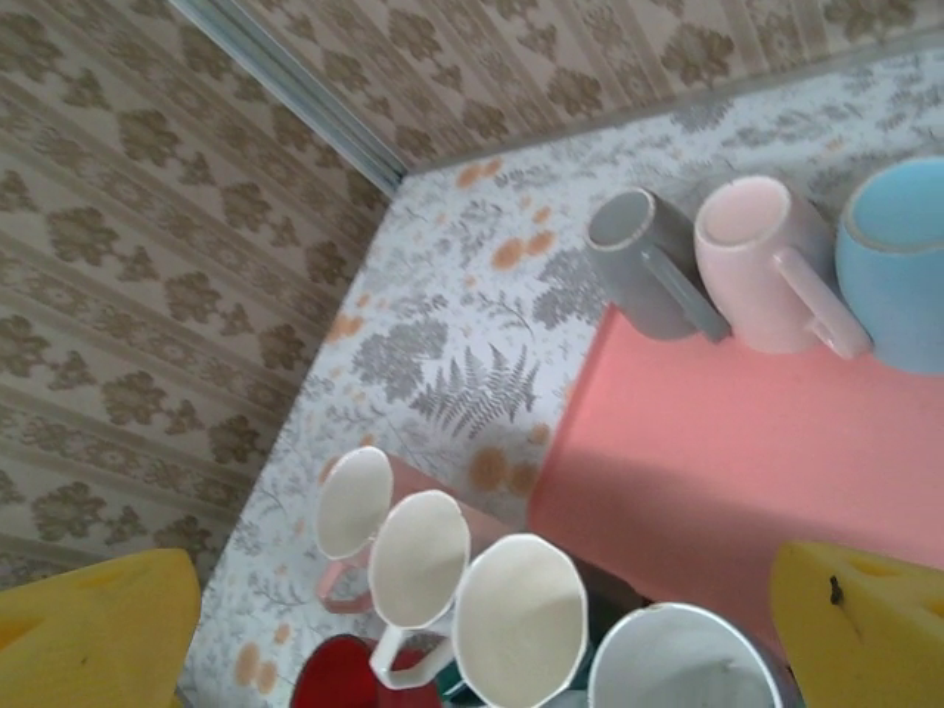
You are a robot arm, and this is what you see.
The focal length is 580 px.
### Check whether the end effector's approach axis comes within 5 centimetres of the grey mug located at (649, 258). Write 1 for yes and 0 for no.
0

### For alignment with the light pink mug located at (760, 244), is a rightward move of the end effector required? Write 1 for yes and 0 for no.
1

### what is distance of the grey mug located at (649, 258) to the camera
Round it.
Its depth is about 37 centimetres.

### How far forward must the end effector still travel before its fingertips draw level with the light pink mug located at (760, 244)? Round it.
Looks like 24 centimetres.

